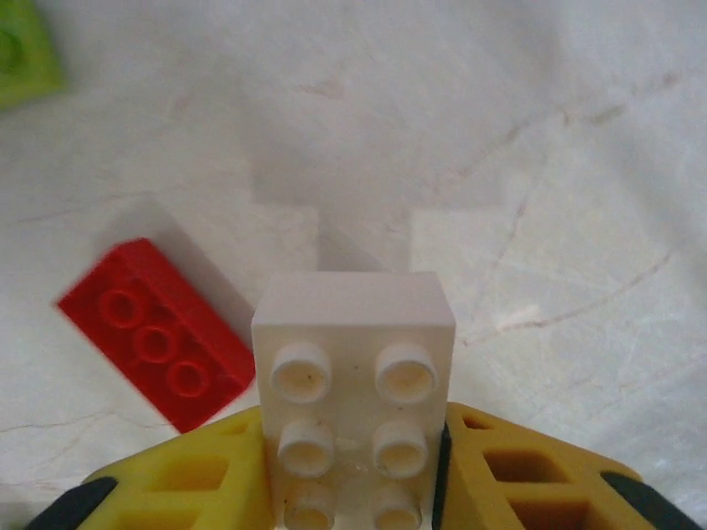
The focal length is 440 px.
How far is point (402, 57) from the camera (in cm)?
14.2
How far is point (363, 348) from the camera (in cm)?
6.9
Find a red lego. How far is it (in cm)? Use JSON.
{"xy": [136, 308], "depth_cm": 14.2}
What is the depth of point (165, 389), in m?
0.15
